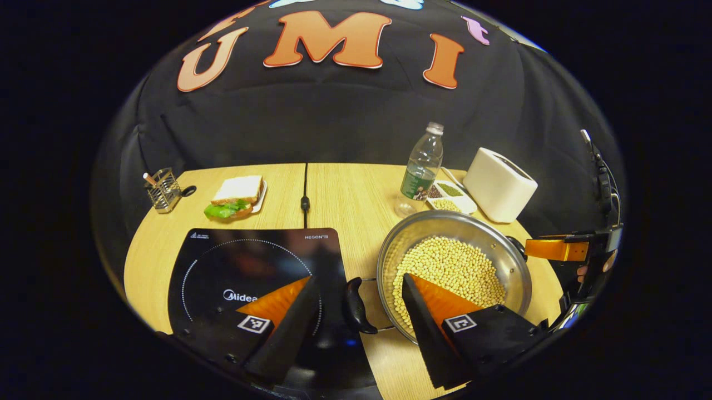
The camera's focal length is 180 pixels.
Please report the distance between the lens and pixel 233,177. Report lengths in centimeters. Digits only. 43
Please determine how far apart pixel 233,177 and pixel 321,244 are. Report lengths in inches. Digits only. 16
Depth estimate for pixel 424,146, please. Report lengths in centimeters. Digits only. 28
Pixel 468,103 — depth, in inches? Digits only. 17
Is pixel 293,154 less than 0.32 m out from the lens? no
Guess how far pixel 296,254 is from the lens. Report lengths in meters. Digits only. 0.22
